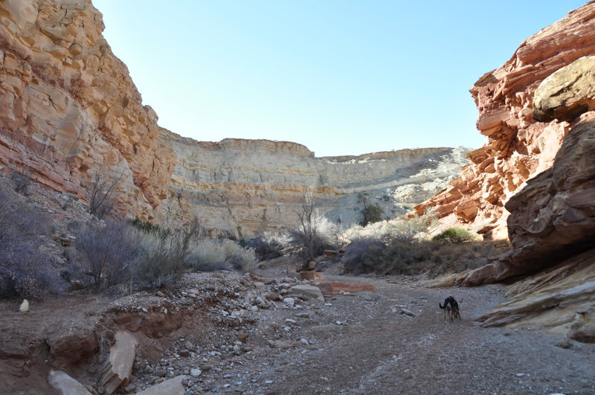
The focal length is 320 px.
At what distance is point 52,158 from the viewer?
12922 mm

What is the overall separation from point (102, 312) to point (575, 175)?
25.6ft

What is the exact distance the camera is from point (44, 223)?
6.70m

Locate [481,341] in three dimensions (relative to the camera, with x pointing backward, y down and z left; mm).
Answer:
(-3926, 1753, -2247)

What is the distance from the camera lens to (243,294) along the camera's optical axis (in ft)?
20.9

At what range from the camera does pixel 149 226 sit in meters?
14.9

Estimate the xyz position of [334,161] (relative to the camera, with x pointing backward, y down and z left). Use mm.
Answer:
(-54844, -6089, -6279)

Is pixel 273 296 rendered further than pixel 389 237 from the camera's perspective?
No

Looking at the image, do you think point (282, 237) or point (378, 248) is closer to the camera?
point (378, 248)

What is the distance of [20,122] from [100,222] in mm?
5558

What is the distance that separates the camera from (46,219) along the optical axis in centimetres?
706

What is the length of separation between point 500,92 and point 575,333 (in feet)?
47.4

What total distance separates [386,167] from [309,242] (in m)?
39.2

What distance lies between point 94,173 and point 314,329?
570 inches

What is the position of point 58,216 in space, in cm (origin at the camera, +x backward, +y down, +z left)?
(-879, 51, 654)

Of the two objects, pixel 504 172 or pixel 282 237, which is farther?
pixel 282 237

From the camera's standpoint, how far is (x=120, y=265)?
5281 mm

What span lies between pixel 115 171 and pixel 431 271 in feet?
52.2

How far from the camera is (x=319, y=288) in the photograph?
7992mm

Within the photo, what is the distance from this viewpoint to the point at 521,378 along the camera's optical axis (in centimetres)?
277

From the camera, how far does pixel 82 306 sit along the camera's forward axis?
4.07 metres

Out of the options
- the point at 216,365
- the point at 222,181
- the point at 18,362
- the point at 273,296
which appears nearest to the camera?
the point at 18,362

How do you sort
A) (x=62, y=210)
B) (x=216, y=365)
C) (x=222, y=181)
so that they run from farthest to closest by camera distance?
(x=222, y=181) > (x=62, y=210) > (x=216, y=365)
